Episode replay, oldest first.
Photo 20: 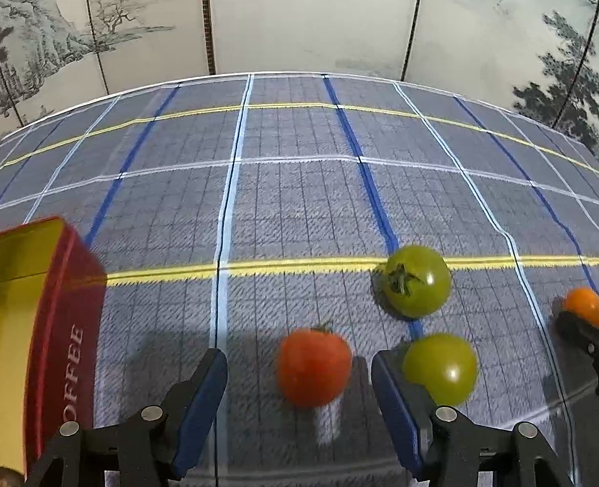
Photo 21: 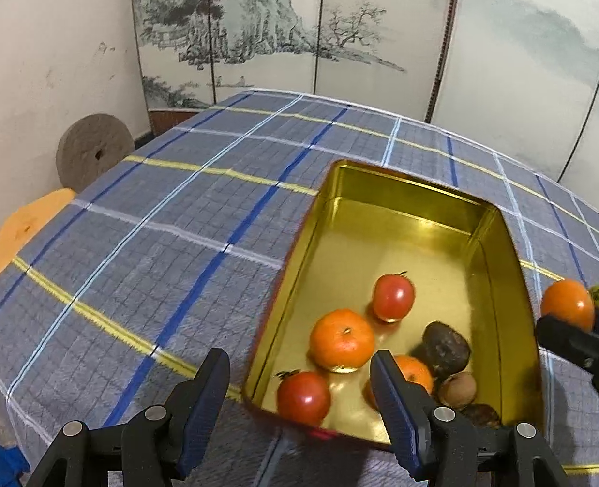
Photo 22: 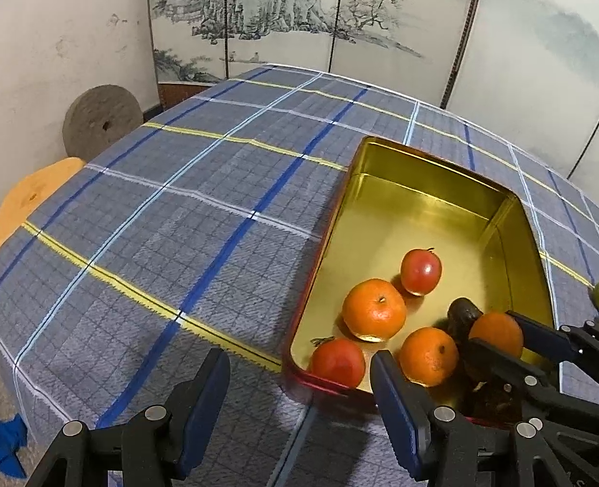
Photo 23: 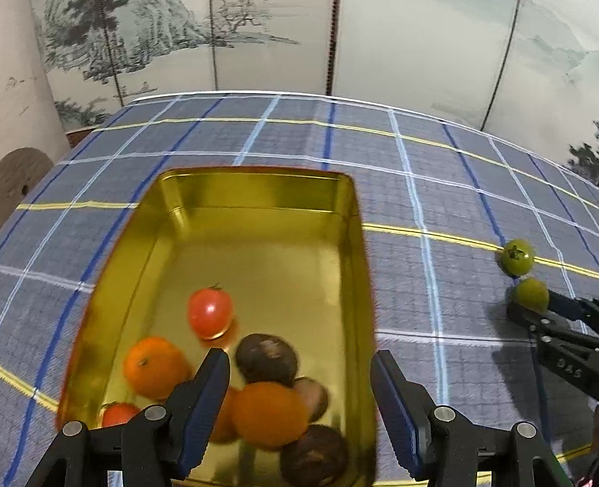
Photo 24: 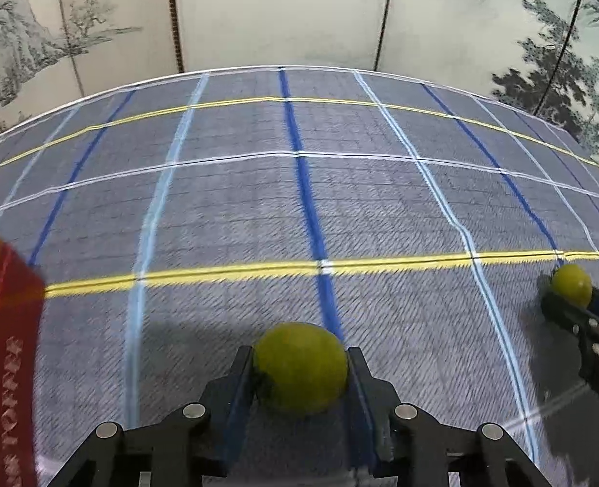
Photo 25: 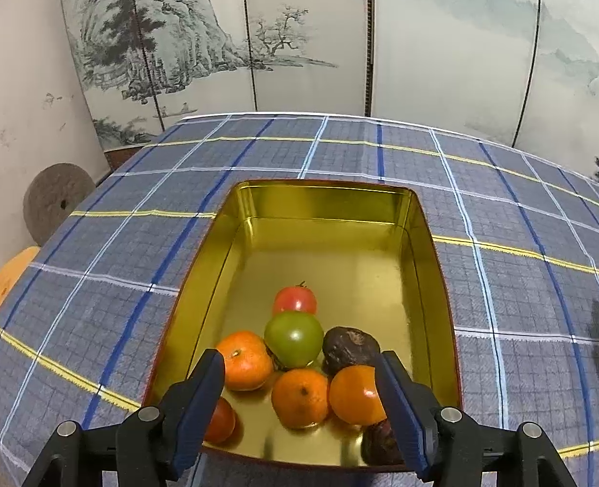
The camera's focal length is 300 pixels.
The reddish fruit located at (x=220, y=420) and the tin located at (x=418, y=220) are 22 cm apart.
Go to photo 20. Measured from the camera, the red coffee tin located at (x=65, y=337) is 10 cm away.
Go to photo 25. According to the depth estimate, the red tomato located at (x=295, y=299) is 20 cm from the camera.
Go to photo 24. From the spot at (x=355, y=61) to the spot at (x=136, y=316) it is 77 cm.
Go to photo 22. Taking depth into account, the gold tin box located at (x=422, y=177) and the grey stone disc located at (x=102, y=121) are 150 cm apart.
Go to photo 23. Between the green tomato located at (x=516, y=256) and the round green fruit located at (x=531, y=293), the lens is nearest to the round green fruit.
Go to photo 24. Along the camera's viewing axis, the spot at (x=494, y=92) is 62 cm out.
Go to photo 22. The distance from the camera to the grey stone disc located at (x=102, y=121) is 115 cm.
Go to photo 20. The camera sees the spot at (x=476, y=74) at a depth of 60 cm.
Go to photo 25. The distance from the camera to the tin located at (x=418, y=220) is 25 cm.
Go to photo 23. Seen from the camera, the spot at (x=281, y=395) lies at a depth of 14 cm.
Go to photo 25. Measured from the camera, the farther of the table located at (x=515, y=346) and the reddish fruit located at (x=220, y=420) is the table.
